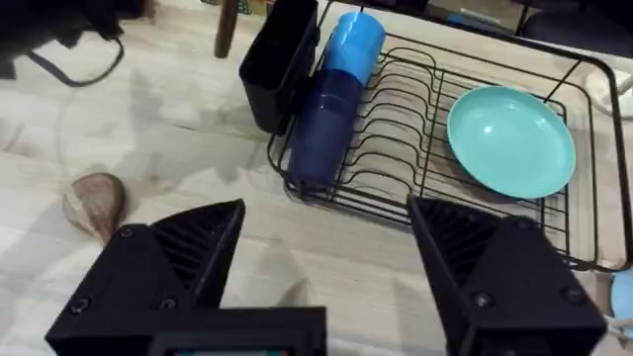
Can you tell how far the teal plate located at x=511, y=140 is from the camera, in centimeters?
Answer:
51.3
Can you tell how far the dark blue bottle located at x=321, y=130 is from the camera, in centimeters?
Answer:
42.2
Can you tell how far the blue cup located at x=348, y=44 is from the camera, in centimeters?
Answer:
47.6
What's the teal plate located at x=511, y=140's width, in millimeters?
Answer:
176
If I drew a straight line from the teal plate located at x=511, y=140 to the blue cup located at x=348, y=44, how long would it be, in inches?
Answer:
10.5
